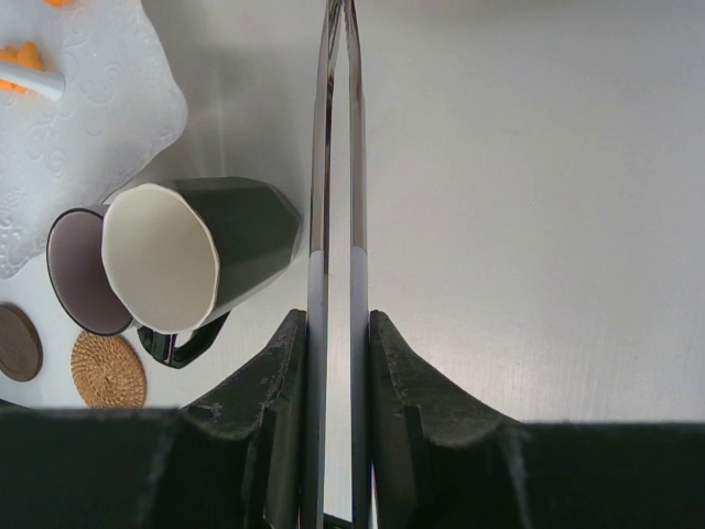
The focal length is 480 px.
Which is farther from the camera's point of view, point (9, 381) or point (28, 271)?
point (9, 381)

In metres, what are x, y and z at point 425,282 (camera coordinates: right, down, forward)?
(0.048, 0.012, 0.313)

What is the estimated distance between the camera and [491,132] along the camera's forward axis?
0.28 meters

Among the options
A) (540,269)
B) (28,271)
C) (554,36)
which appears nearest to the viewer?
(554,36)

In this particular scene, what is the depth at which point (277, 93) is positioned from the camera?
0.33 meters

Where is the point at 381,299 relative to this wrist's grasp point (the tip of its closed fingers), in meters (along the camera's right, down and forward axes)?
(0.024, 0.007, 0.179)

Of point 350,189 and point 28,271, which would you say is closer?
point 350,189

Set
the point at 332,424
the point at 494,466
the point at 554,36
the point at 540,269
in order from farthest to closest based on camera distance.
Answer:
the point at 332,424 > the point at 540,269 > the point at 554,36 > the point at 494,466

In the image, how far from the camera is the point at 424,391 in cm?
8.5

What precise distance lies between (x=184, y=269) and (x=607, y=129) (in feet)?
0.80

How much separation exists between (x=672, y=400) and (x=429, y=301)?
0.15 metres

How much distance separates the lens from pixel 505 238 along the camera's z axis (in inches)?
11.29

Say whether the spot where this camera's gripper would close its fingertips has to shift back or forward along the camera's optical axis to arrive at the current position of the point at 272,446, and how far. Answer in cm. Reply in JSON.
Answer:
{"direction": "back", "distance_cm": 8.0}

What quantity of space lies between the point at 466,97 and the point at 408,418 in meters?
0.25

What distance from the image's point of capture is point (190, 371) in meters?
0.42

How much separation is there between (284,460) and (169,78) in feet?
1.13

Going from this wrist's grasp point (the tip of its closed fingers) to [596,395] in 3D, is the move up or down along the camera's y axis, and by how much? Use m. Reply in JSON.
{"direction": "down", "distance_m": 0.061}

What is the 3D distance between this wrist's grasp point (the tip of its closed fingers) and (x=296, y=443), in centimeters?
5.4

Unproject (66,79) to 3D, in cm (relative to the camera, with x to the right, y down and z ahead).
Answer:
(-24.2, -15.6, 39.4)

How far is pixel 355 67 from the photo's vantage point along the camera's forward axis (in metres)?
0.29

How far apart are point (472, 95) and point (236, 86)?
0.546ft

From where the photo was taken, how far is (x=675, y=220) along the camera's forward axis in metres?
0.25

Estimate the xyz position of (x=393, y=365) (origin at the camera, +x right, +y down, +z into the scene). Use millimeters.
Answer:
(8, 21, 98)

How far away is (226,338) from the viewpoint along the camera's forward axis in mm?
394

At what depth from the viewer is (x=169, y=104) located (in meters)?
0.36

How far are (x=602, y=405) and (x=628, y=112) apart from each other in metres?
0.17

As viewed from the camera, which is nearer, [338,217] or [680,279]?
[680,279]
